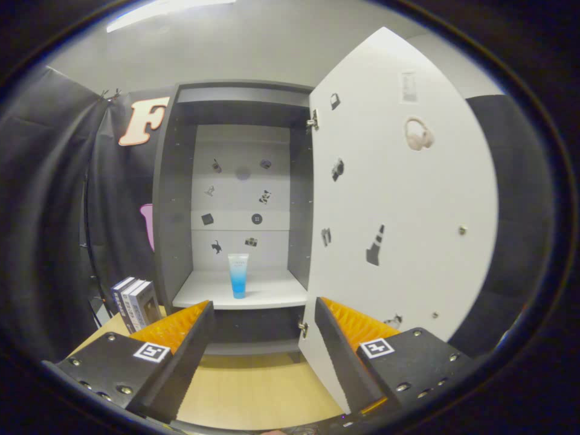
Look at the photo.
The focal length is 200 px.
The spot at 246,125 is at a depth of 678 mm.
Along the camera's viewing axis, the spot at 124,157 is 557 mm out.
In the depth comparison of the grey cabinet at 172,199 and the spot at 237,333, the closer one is the grey cabinet at 172,199.
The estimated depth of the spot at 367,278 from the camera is 265 mm.
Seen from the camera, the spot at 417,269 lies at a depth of 183 mm.
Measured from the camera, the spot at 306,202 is 563 mm away.
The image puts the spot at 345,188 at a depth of 330 mm.
